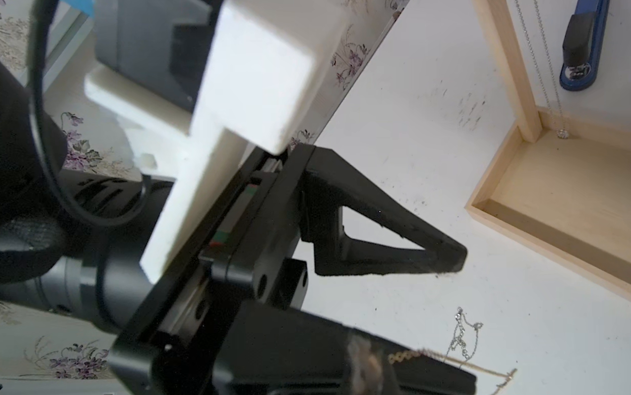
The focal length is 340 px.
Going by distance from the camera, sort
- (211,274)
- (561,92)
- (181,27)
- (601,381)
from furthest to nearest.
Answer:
(561,92), (601,381), (211,274), (181,27)

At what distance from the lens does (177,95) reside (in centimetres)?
7.9

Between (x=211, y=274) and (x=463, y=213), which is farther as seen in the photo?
(x=463, y=213)

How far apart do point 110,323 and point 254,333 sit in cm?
7.3

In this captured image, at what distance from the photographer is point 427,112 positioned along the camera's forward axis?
1.768 feet

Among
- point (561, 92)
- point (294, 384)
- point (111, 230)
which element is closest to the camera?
point (294, 384)

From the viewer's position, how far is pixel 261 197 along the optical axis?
134 millimetres

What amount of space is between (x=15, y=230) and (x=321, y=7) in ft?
0.391

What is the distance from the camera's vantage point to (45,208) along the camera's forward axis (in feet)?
0.422

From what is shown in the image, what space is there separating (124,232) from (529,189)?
1.372 ft

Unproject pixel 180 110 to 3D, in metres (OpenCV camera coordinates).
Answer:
(-0.030, -0.019, 0.083)

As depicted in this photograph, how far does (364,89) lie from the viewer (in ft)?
2.173

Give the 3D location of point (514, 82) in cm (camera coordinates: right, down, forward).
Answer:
(20.9, -11.2, 32.6)

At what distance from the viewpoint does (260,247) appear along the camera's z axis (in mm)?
117

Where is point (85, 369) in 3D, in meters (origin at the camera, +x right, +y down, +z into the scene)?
(-0.435, 0.307, 0.750)

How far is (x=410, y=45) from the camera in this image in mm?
629

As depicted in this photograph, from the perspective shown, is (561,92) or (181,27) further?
(561,92)

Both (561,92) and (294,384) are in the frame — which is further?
(561,92)

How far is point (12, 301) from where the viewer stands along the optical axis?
0.151 meters

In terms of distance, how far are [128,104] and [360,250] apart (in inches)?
4.92

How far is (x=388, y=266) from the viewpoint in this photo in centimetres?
16.9

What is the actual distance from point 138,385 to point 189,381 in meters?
0.014
